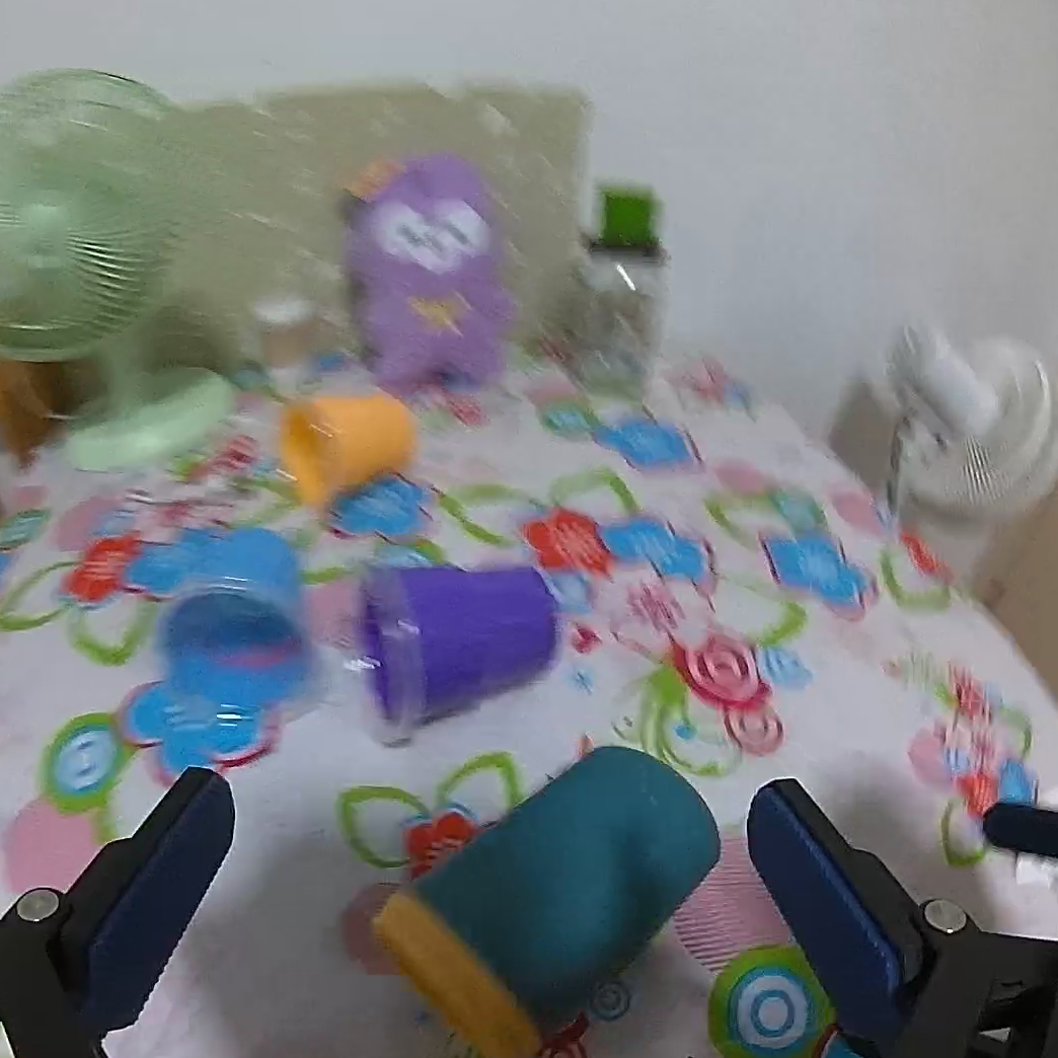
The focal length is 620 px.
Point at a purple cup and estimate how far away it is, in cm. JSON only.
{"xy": [456, 645], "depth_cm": 24.0}
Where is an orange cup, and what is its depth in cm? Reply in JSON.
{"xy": [345, 442], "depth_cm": 35.9}
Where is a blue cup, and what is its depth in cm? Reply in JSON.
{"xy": [238, 634], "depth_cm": 29.7}
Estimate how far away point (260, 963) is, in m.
0.191
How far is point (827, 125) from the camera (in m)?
0.504
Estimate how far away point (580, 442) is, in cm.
46.9
